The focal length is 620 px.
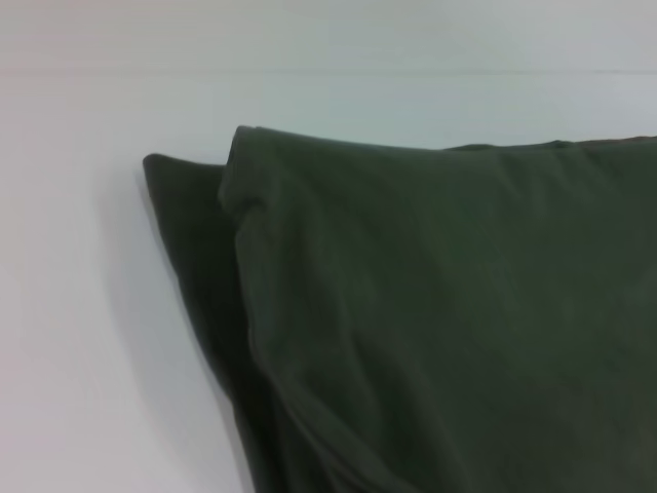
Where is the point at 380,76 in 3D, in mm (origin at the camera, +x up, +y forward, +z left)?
(115, 414, -39)

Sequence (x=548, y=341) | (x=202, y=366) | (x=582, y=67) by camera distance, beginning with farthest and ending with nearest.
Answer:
(x=582, y=67) > (x=548, y=341) > (x=202, y=366)

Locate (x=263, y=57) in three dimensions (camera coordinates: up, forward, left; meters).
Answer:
(0.121, 0.394, 0.036)

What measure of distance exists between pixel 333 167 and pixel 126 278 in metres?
0.105

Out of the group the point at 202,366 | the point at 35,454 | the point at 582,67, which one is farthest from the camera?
the point at 582,67

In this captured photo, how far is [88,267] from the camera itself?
10.03 inches

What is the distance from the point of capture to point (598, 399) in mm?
272

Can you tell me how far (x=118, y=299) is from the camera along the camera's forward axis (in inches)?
9.78

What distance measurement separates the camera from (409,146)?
37.0cm

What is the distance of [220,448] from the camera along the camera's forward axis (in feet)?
0.722

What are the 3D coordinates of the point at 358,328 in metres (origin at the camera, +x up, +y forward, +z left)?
(-0.031, 0.250, -0.015)

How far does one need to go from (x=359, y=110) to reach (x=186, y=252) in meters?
0.164

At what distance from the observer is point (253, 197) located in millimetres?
268

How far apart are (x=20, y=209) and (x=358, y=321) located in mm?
149

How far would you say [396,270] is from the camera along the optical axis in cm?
27.9

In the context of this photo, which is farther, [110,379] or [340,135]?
[340,135]

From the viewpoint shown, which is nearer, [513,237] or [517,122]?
[513,237]

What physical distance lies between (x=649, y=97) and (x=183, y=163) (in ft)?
1.287

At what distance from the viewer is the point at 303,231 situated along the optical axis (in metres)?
0.270

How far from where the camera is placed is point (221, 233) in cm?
28.0

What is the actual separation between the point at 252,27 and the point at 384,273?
221mm

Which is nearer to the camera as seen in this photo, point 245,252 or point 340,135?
point 245,252

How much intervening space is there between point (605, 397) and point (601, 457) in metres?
0.030
